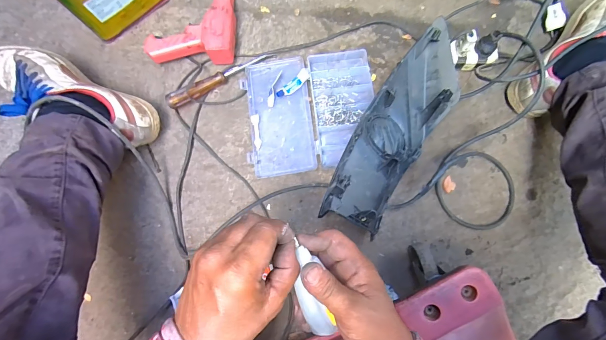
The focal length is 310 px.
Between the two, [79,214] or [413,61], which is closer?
[79,214]

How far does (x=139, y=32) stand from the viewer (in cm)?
59.6

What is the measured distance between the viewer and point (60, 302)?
31.8 centimetres

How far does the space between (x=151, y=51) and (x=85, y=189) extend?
0.272 metres

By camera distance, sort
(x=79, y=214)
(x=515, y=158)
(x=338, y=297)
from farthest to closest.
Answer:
(x=515, y=158), (x=79, y=214), (x=338, y=297)

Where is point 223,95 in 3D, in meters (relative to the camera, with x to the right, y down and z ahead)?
(-0.145, -0.137, 0.557)

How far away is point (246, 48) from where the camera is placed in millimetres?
578

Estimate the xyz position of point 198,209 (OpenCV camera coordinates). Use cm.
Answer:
(-17.7, 6.7, 51.5)

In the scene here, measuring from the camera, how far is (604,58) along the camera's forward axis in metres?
0.428

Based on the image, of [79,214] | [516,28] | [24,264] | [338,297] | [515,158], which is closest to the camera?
[338,297]

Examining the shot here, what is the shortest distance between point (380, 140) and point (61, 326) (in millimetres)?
457

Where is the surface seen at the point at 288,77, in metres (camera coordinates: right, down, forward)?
(-0.026, -0.168, 0.550)

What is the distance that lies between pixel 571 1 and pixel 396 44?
1.138 feet

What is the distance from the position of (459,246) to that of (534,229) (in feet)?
0.412

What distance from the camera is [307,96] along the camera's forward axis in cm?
53.6

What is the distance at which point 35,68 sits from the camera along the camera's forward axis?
1.531 ft

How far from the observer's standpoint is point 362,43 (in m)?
0.584

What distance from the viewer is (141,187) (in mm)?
523

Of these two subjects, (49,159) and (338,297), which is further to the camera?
(49,159)

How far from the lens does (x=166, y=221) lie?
1.674ft

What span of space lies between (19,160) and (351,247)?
0.408 m

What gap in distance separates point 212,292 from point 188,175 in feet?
1.117
